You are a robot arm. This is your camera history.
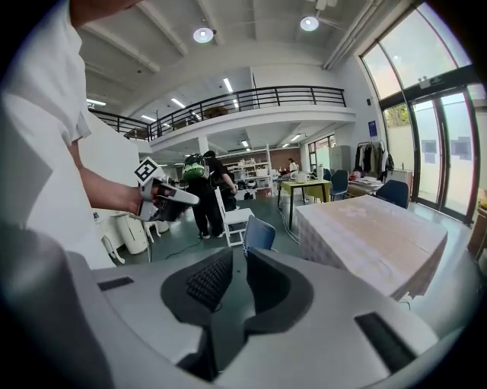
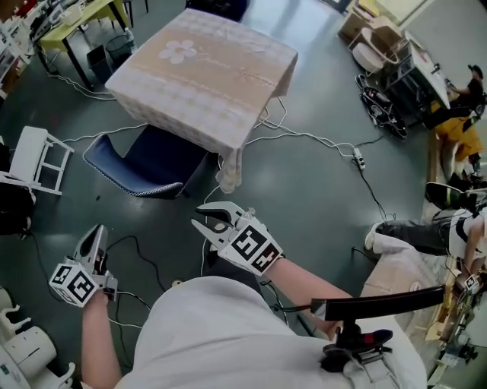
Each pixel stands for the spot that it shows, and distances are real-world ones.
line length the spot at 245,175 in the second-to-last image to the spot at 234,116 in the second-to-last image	188 centimeters
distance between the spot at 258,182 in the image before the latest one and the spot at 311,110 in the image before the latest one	288 centimeters
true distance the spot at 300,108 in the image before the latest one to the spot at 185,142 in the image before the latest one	407 centimeters
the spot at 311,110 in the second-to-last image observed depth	280 centimeters
